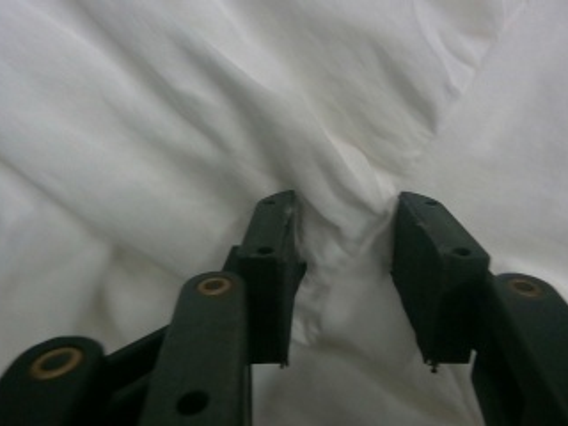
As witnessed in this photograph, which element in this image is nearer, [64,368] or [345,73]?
[64,368]

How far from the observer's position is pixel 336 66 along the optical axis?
134mm

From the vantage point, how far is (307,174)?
11.1 cm

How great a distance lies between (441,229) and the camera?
8.4 cm

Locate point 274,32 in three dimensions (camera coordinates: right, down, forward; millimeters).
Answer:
(-3, -63, 136)

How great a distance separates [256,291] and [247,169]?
0.04 m

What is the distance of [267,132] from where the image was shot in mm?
112

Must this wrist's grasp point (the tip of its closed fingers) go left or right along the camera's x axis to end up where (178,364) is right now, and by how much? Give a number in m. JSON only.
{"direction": "left", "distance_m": 0.033}

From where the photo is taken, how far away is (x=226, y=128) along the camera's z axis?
0.371ft

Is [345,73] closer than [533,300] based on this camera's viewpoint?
No

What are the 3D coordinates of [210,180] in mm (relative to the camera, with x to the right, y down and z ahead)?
(-21, -10, 114)

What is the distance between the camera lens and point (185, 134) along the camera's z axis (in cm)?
11.5

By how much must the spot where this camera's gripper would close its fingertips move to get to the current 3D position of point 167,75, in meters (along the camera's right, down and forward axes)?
(-0.051, -0.047, 0.001)

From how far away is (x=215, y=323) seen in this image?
0.213 ft

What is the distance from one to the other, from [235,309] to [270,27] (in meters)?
0.11

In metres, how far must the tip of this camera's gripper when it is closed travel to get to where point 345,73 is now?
0.06

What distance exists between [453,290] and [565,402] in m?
0.03

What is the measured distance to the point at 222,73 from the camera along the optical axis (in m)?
0.11

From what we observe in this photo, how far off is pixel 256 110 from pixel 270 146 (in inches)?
0.43

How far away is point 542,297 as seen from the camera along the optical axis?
66 millimetres

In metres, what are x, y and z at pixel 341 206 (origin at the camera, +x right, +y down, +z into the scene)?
(0.017, -0.002, 0.110)

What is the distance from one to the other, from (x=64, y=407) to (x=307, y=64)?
11.8 centimetres
